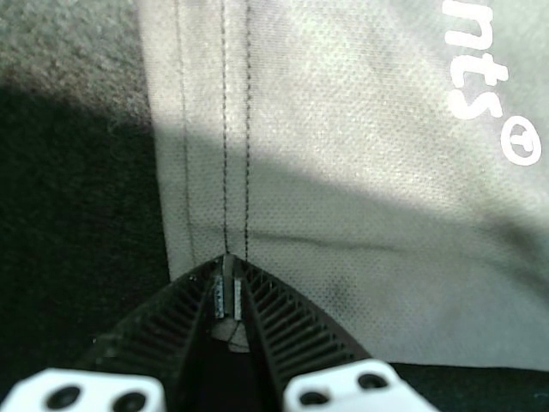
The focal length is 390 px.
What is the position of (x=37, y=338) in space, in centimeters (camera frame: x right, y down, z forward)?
(-7.9, 4.8, 13.6)

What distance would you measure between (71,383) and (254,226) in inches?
2.66

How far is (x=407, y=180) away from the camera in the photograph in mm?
130

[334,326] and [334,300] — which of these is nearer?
[334,326]

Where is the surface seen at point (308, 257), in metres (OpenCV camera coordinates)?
(0.015, 0.019, 0.131)

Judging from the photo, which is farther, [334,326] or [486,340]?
[486,340]

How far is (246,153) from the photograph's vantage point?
0.12 m

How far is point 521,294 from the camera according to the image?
5.66 inches

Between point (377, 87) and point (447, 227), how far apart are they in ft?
0.18

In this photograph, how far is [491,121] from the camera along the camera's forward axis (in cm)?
12.9

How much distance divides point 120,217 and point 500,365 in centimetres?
14.8

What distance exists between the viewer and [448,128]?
0.13m

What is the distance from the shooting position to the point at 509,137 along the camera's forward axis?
131mm

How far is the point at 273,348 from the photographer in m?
0.09

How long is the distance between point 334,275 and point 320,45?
7.4 cm

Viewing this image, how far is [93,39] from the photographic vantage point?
11.4 centimetres

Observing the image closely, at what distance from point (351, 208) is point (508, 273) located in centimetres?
6.6

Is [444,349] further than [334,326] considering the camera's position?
Yes

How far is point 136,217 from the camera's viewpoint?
4.98 inches

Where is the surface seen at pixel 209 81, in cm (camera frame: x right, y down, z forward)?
(-1.6, -3.5, 11.5)

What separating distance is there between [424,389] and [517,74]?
0.405ft
